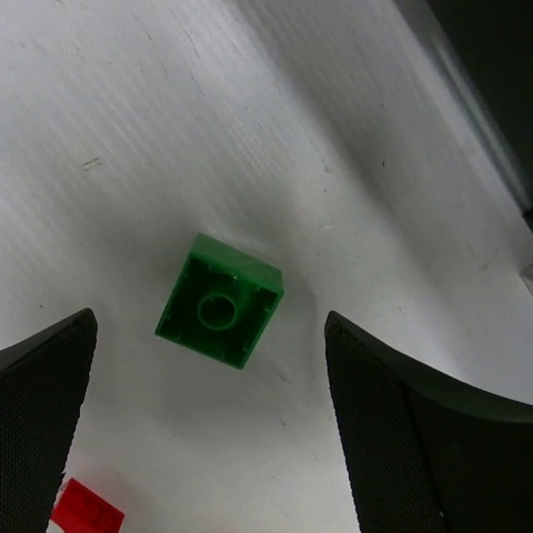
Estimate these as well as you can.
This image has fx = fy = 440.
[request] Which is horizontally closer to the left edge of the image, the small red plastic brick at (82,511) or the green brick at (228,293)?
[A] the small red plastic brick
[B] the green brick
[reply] [A] the small red plastic brick
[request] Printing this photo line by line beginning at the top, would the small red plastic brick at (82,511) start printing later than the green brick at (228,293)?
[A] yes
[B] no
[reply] [A] yes
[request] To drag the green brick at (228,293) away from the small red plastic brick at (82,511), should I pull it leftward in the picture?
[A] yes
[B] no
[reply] [B] no
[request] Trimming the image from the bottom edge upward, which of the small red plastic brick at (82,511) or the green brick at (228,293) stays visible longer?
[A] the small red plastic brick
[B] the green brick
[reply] [B] the green brick
